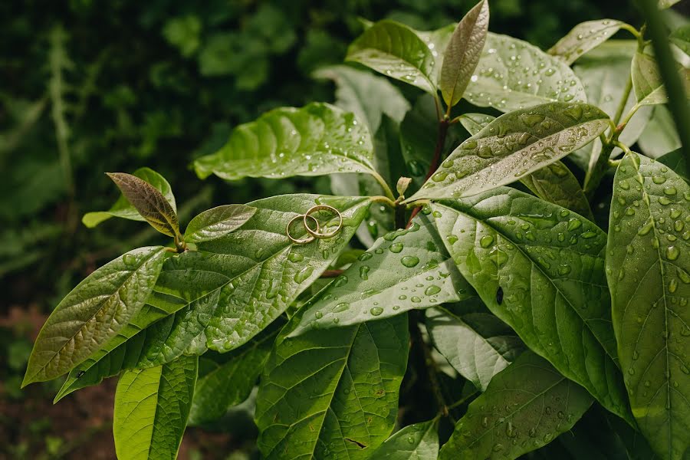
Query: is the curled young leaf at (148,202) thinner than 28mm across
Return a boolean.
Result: True
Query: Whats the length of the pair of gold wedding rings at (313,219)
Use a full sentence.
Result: Along its longest axis, the pair of gold wedding rings at (313,219) measures 32mm.
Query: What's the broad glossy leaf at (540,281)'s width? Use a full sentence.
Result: The broad glossy leaf at (540,281) measures 71mm across.
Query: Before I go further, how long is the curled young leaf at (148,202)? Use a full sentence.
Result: Along its longest axis, the curled young leaf at (148,202) measures 52mm.
